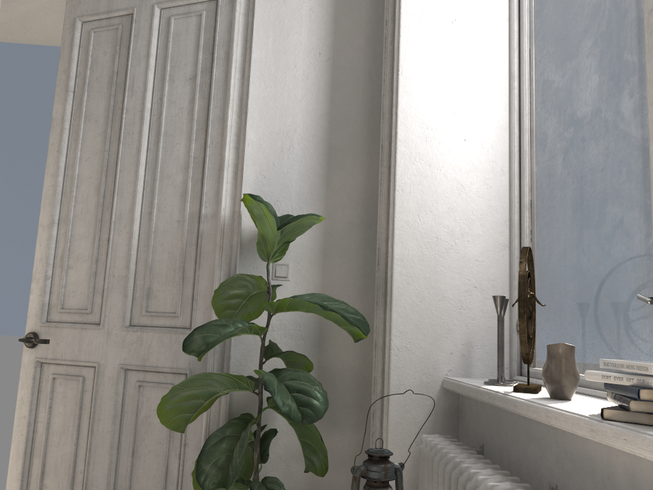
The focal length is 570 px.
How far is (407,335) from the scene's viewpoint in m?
2.13

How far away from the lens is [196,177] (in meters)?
2.62

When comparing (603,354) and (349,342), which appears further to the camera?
(349,342)

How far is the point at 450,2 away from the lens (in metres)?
2.34

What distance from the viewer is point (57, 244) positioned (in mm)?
2823

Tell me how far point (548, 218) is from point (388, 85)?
2.82 ft

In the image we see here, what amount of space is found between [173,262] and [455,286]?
1.27 meters

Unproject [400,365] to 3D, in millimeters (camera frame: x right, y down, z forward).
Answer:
(278, 431, 2113)

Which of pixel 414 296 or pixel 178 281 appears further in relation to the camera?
pixel 178 281

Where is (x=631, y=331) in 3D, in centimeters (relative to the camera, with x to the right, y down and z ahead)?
(80, 21, 148)

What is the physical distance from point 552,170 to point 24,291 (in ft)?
145

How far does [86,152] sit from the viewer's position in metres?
2.86

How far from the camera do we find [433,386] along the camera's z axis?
83.1 inches

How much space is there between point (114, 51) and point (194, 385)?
5.93ft

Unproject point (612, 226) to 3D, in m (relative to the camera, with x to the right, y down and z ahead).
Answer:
(0.81, -0.07, 1.60)

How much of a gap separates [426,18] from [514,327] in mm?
1292

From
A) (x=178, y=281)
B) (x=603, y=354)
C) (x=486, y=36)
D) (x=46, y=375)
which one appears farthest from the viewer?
(x=46, y=375)

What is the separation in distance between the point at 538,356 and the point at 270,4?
1.96 meters

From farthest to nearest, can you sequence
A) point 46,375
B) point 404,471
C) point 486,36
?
point 46,375 > point 486,36 > point 404,471

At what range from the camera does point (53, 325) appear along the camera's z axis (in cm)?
273

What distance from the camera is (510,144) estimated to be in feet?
7.44

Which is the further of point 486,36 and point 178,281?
point 178,281

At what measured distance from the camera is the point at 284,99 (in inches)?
103
